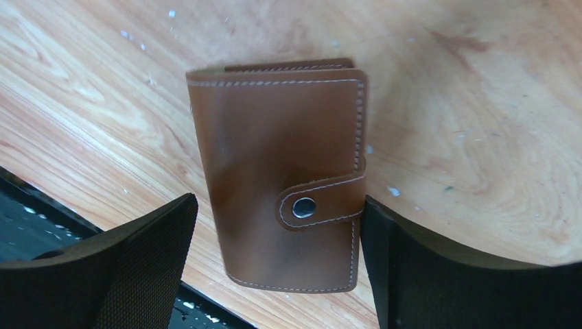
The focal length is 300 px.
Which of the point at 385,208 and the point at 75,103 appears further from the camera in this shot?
the point at 75,103

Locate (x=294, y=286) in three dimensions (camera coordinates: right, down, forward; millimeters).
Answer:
(3, 59, 141)

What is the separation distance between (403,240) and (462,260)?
0.02 m

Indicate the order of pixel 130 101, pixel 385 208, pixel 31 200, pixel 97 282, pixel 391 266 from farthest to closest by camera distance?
pixel 31 200
pixel 130 101
pixel 385 208
pixel 391 266
pixel 97 282

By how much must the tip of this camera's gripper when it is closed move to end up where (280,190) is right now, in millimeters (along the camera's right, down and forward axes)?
(3, -8, -27)

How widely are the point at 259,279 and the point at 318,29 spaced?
4.58 inches

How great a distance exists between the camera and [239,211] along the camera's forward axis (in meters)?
0.13

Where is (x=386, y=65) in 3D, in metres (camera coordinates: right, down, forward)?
(0.042, -0.042, 0.125)

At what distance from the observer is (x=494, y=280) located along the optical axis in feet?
0.17

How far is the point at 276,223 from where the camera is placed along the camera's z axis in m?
0.13

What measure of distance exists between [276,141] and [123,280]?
67 millimetres

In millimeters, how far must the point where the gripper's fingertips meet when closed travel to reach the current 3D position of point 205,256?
70

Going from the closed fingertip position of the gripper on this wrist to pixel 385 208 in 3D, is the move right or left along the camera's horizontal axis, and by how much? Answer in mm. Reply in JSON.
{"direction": "right", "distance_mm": 46}

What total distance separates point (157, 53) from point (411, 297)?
0.464ft

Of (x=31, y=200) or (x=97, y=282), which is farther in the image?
(x=31, y=200)

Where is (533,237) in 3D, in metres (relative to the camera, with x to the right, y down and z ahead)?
(0.125, 0.038, 0.149)

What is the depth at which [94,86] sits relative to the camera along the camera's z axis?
14.7 centimetres

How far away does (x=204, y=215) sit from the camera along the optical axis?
0.562 feet

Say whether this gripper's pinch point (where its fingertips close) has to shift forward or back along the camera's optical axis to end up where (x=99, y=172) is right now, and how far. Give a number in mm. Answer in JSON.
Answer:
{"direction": "forward", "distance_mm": 20}

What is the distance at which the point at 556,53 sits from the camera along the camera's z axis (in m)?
0.12

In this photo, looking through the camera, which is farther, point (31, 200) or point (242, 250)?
point (31, 200)

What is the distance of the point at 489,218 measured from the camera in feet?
0.48

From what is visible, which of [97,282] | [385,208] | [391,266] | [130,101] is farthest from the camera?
[130,101]

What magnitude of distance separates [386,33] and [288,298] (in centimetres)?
16.1

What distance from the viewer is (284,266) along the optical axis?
0.449ft

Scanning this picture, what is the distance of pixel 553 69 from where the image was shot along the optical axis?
0.12 meters

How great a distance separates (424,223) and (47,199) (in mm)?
226
